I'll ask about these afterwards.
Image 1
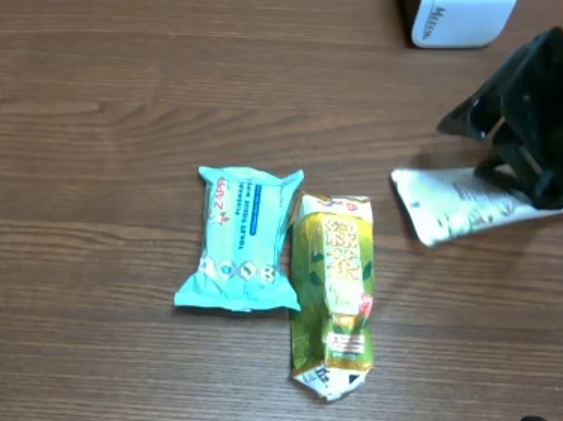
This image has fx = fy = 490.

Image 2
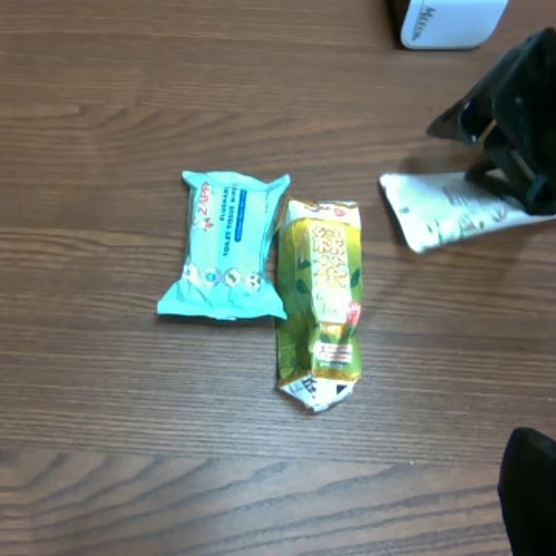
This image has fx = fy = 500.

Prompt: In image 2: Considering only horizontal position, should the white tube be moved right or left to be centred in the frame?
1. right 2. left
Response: 2

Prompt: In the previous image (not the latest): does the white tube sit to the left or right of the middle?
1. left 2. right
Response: 2

